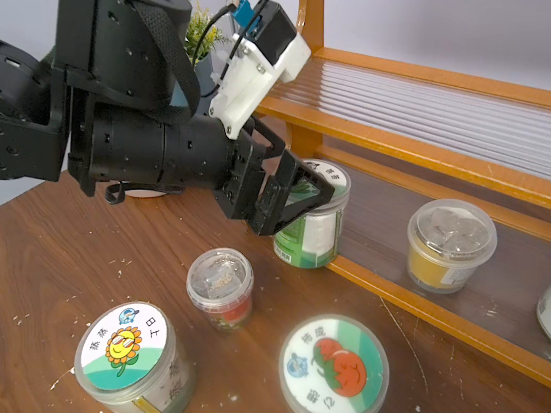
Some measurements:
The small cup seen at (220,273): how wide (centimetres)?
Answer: 8.4 cm
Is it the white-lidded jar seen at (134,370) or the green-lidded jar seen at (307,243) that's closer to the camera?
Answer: The white-lidded jar
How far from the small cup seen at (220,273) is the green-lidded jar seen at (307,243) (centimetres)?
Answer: 10.1 cm
